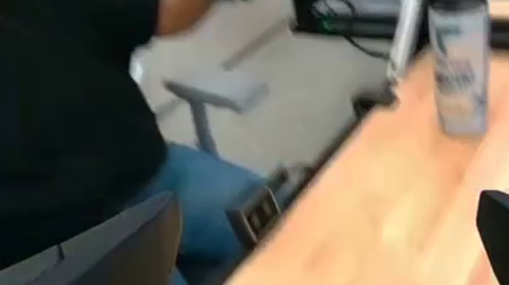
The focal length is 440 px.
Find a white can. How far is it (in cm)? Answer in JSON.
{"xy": [460, 18], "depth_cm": 42.3}
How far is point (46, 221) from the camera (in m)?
0.676
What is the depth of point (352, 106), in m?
0.612
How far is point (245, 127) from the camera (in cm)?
207.9
